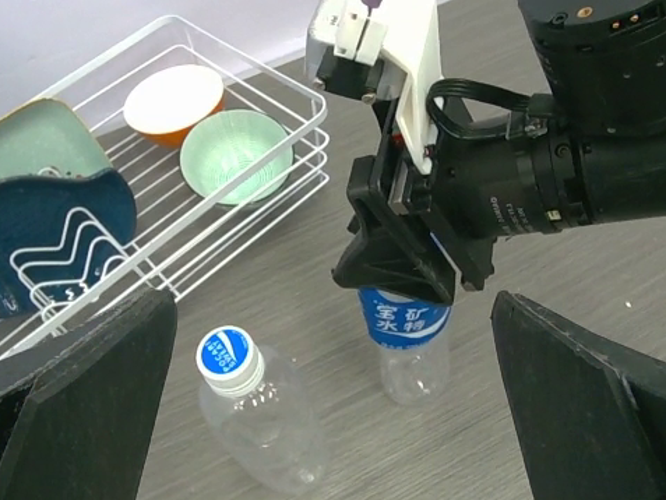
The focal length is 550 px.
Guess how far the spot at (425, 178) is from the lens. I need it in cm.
23.3 cm
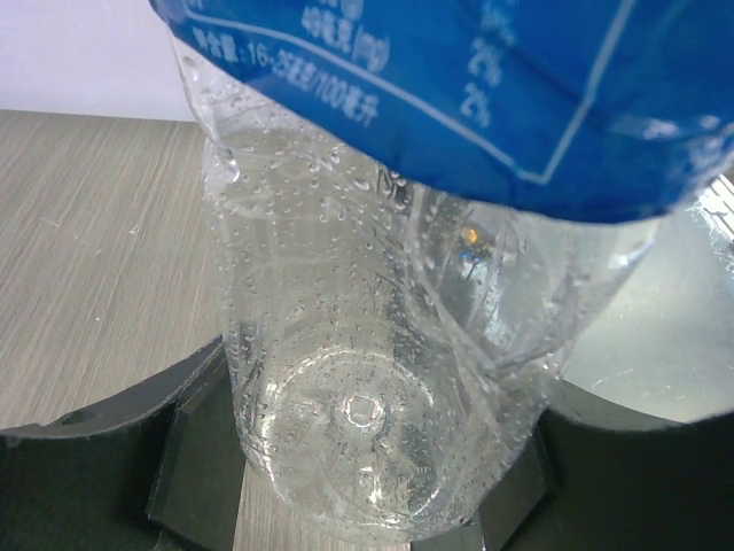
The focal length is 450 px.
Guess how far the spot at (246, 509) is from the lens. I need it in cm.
34.3 cm
